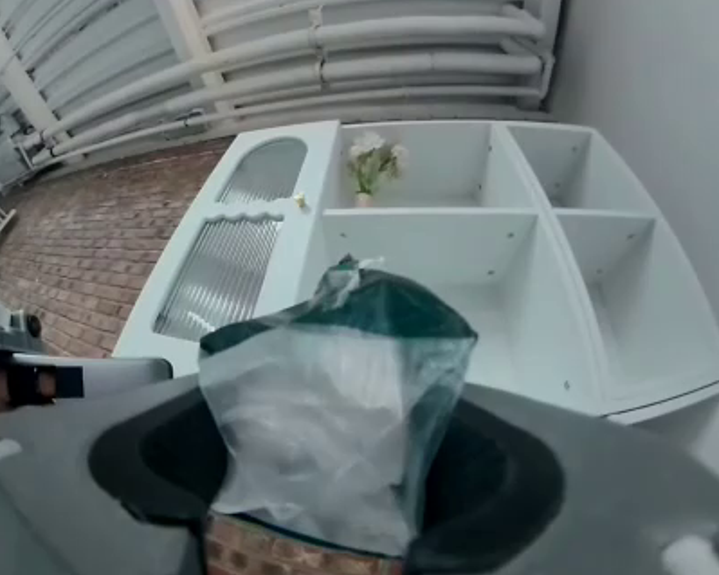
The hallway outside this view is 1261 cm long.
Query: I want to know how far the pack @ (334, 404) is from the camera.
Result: about 8 centimetres
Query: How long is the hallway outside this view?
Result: 1261 cm
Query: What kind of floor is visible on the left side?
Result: Reddish-brown brick-patterned floor
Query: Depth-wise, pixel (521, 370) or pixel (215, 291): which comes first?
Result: pixel (215, 291)
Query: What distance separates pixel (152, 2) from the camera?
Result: about 84 centimetres
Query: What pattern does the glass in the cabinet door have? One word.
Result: Ribbed
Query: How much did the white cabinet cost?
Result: Can't tell from the photo
